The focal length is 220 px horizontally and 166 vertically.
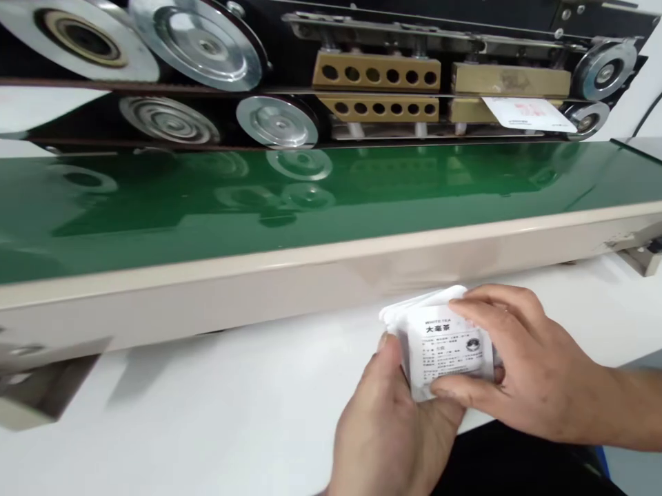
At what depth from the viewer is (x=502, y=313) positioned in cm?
10.6

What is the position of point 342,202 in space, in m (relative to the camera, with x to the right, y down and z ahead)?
(0.011, -0.068, 0.282)

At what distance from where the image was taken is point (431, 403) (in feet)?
0.492

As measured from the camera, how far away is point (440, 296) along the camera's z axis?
0.157 m

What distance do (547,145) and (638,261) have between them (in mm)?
223

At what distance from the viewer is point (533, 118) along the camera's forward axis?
0.386 ft

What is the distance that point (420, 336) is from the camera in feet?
0.497

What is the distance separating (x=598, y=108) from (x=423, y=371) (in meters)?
0.366

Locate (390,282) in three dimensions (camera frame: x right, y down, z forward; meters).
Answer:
(0.045, 0.039, 0.195)

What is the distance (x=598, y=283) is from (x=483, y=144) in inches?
10.51

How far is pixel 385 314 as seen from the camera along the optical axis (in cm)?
17.6

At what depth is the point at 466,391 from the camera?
125mm

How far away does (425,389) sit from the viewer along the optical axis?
150mm

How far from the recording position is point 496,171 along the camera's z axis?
0.207 metres

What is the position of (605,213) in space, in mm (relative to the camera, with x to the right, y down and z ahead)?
(175, -33, 86)

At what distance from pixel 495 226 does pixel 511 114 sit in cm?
12.1
